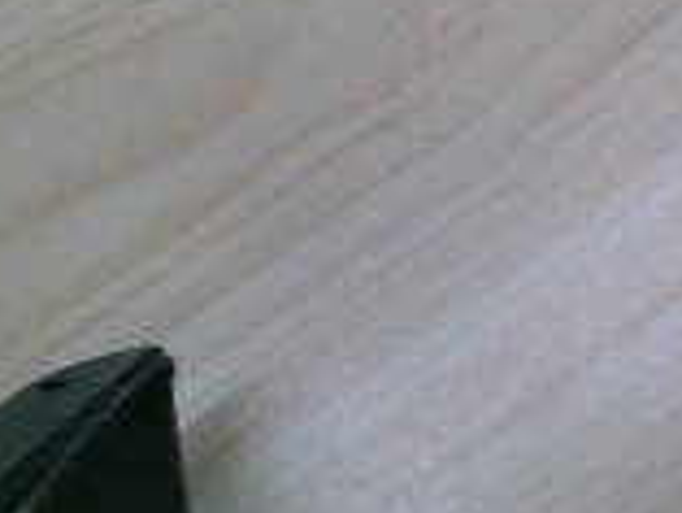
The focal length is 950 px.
Distance from camera: which is greater, point (128, 93) or point (19, 510)?
point (128, 93)
Distance from camera: which is greater, point (510, 454) or point (410, 63)?
point (410, 63)
What's the camera's distance to point (358, 63) in centimetres? Leave out the unit.
12.0
In this photo, does point (453, 97) lie less than 5.7 cm from the point the shot was taken from? Answer yes or no.
No
how far away is point (349, 206) from the camera in this shot
(in centimetres) Leave out the unit.
11.3
What's the as-the-crow-flies distance from point (358, 63) to point (453, 97) in centimetres? Leave out the unit.
1.3
How far apart are point (19, 510) and point (510, 454) in real space, point to point in centimetres? Leave out the unit.
4.9
